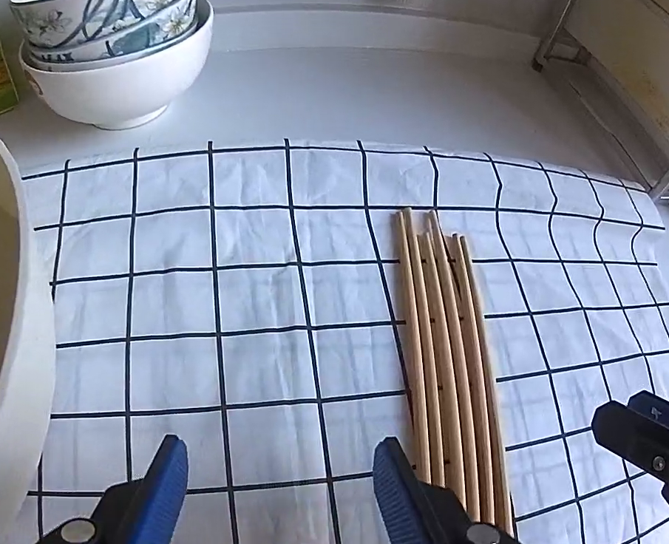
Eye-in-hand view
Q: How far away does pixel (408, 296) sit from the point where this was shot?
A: About 9.9 in.
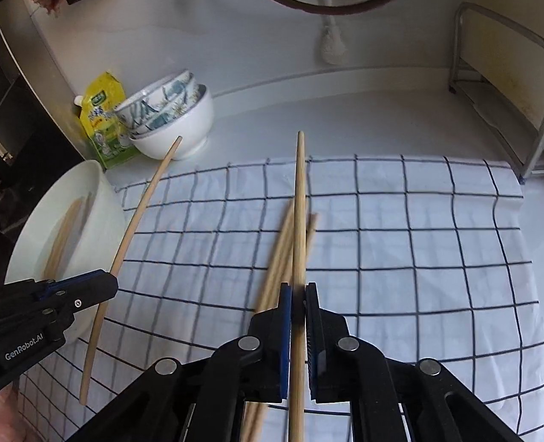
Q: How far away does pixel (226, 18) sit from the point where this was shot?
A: About 11.4 in.
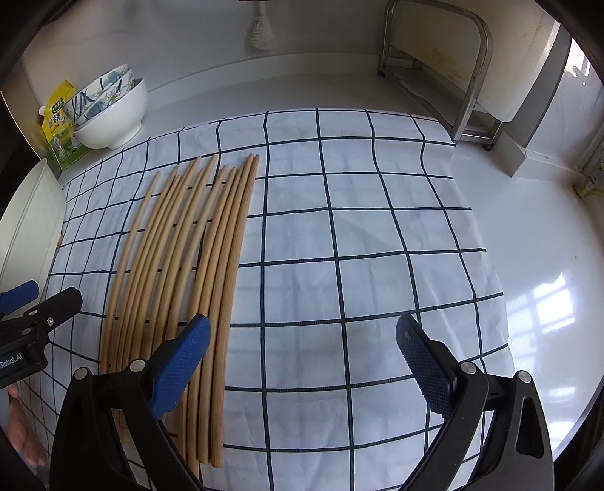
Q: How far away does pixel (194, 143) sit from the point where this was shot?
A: About 7.6 in.
